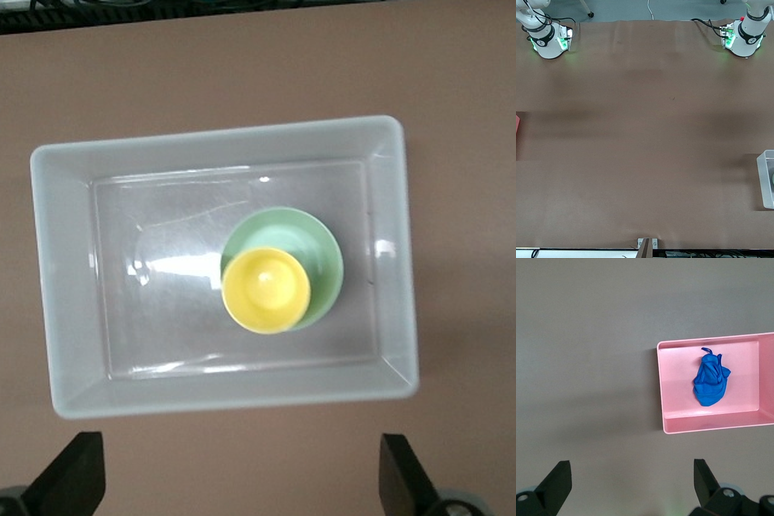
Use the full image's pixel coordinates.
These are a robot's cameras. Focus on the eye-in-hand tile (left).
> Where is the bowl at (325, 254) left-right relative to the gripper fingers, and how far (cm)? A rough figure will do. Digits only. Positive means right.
6
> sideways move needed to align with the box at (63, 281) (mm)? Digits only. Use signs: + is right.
-187
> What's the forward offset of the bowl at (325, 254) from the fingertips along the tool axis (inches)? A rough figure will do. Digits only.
12
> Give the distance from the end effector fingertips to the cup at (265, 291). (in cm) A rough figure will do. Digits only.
25
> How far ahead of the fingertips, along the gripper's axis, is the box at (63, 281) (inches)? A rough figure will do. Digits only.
11
